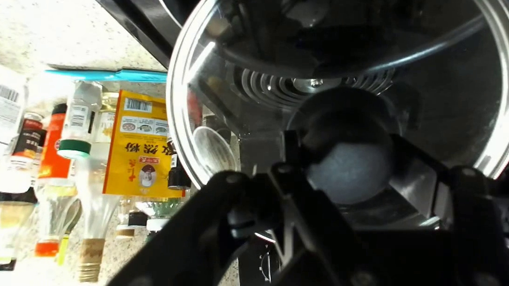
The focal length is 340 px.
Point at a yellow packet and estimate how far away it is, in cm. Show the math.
Pixel: (139, 162)
Endpoints: (142, 195), (159, 98)
Size in pixels = sqrt((159 - 142)**2 + (195 - 98)**2) = 98 px
True size ~ 16.3 cm
Distance = focal length * true size / size in pixels = 340 * 16.3 / 98 = 56.6 cm
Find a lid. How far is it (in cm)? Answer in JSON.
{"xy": [73, 149], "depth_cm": 48.5}
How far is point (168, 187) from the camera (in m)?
0.512
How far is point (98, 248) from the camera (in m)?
0.506
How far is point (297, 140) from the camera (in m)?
0.152
